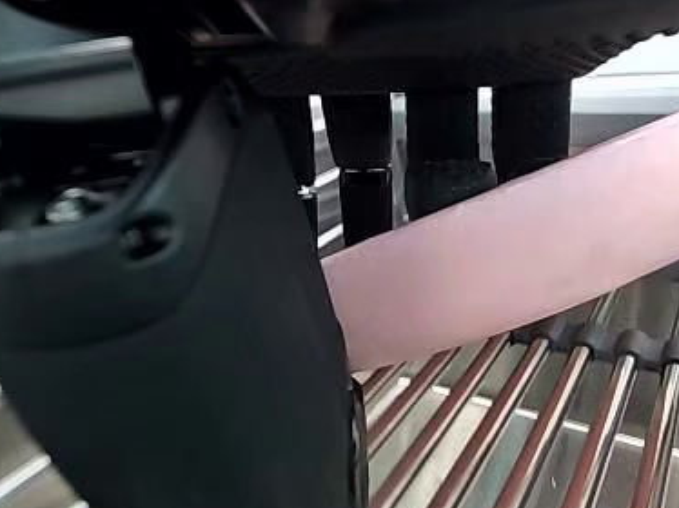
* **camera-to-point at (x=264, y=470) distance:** 6.1 cm
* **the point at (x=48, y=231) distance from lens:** 4.6 cm
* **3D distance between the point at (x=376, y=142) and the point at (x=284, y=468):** 8.8 cm
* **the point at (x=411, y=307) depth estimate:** 8.3 cm
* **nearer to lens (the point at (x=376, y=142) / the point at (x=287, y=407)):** the point at (x=287, y=407)
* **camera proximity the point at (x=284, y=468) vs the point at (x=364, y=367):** the point at (x=284, y=468)
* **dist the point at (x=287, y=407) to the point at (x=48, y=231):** 3.0 cm
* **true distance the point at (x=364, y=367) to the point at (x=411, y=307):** 1.4 cm
